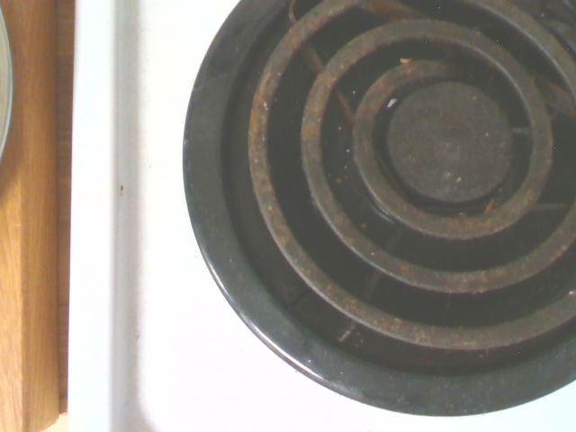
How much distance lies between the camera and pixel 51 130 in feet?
0.676

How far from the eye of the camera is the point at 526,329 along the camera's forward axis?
0.148 meters

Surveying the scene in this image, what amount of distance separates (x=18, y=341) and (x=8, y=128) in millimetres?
77

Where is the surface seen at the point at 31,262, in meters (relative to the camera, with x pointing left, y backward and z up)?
(0.094, -0.200, -0.019)

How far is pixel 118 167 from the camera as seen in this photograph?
203 mm

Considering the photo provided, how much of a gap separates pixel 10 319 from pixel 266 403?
0.318 feet

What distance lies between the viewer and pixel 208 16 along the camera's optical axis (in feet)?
0.672

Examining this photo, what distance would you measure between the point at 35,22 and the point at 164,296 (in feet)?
0.371

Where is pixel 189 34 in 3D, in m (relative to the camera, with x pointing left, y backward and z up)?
(0.037, -0.205, 0.066)

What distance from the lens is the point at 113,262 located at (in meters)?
0.200

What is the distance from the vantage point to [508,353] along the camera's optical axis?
6.01 inches

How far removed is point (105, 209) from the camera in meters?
0.202

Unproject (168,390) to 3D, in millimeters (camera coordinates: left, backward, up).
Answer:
(44, -200, -65)

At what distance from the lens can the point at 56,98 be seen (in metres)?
0.207

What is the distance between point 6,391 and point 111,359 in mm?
38

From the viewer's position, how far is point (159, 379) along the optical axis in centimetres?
20.0

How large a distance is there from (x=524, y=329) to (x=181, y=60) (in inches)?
5.78
